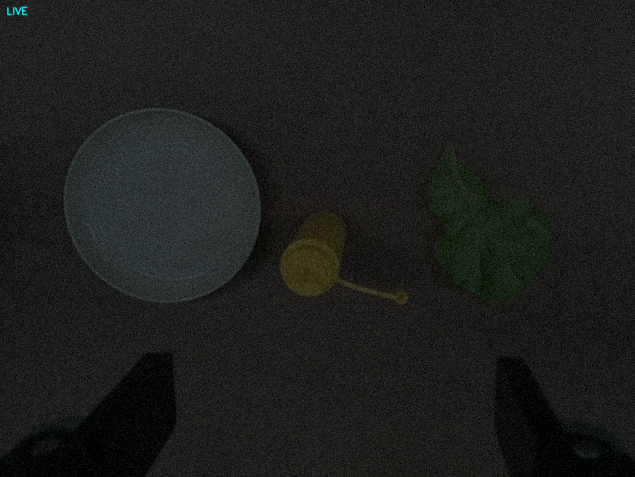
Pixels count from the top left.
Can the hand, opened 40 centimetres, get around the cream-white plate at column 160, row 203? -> Yes.
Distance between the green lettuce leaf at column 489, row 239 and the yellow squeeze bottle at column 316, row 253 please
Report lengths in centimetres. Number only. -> 21.1
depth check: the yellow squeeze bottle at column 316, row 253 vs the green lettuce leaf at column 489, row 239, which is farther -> green lettuce leaf
